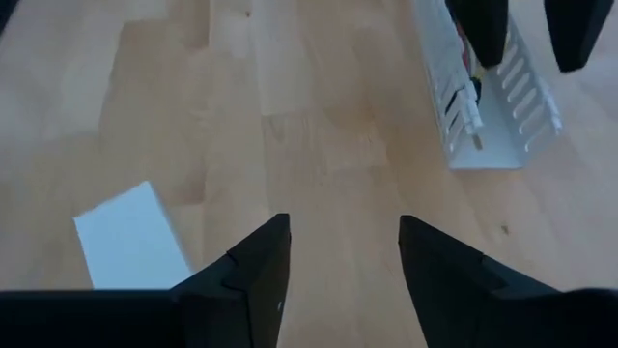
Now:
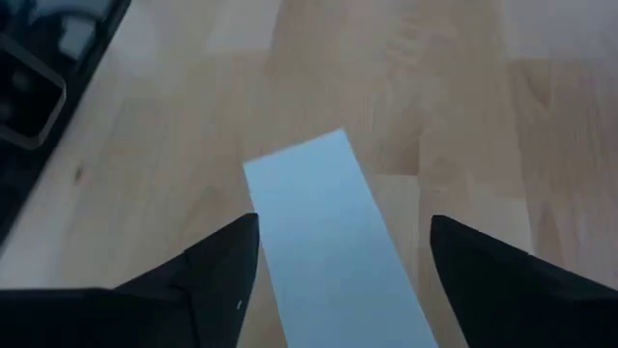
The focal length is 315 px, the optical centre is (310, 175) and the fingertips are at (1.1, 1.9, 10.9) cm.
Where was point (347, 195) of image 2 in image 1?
[153, 240]
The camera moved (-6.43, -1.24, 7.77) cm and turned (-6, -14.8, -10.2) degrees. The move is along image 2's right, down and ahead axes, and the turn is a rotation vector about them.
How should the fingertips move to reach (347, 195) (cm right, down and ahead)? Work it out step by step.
Same point in image 1: (153, 240)
Lens distortion: small
Without the rotation = (153, 240) rotated by (6, 14.8, 10.2) degrees = (241, 183)
Disparity in x = 241 - 347 = -106 px
Pixels from centre = 241 - 310 = -69 px
Depth = (focal length × move right - pixels from centre × move ahead) / disparity = (315 × (-6.43) - (-69) × 7.77) / (-106) = (-2025.45 - (-536.13)) / (-106) = -1489.32 / (-106) = 14.1 cm
Right of the camera = (x - centre x) × depth / focal length = (347 - 310) × 14.1 / 315 = 1.7 cm
Down from the camera = (y - centre y) × depth / focal length = (195 - 175) × 14.1 / 315 = 0.9 cm
From the fingertips = (right, down, depth) - fingertips = (1.7, 0.9, 14.1) - (1.1, 1.9, 10.9) = (0.6, -1.0, 3.2) cm
If I closed now, would that point be between the fingertips? no
